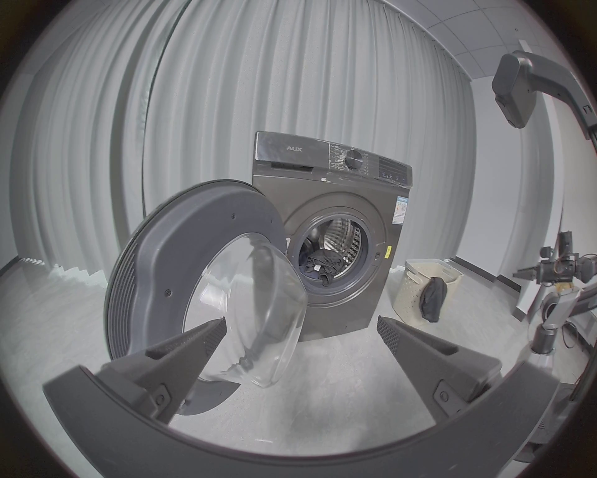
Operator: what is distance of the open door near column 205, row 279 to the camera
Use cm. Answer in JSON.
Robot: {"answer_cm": 17.7}
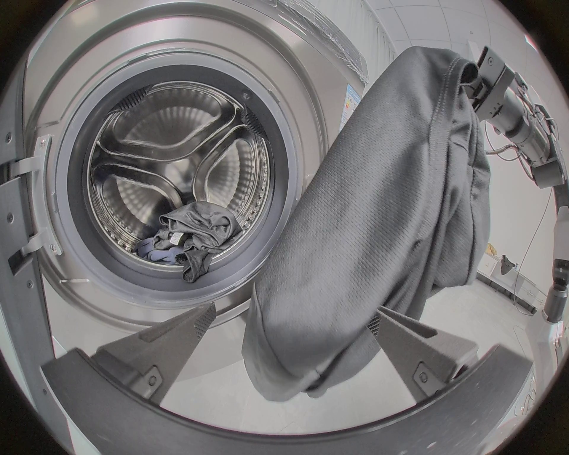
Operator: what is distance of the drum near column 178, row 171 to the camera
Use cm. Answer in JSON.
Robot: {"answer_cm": 35.0}
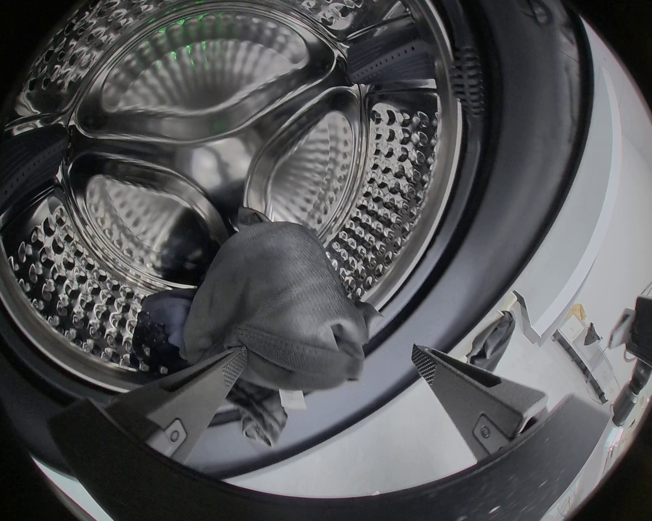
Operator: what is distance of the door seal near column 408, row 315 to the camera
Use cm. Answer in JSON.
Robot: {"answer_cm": 14.7}
